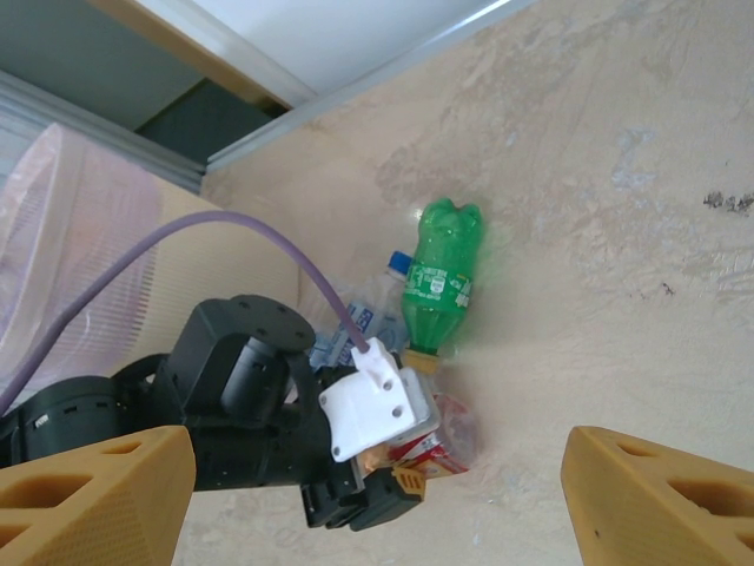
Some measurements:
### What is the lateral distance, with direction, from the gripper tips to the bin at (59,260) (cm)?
From here, 26.4 cm to the left.

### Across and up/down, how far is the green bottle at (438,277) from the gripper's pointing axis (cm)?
Move the gripper 5.2 cm to the right and 11.0 cm down.

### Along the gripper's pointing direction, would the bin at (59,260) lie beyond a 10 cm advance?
yes

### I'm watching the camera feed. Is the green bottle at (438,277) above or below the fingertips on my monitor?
In the photo, the green bottle at (438,277) is above the fingertips.

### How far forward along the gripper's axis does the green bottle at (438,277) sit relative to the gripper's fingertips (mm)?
Around 298 mm forward.

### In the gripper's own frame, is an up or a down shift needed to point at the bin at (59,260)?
In gripper coordinates, pointing straight at the bin at (59,260) requires the gripper to move down.

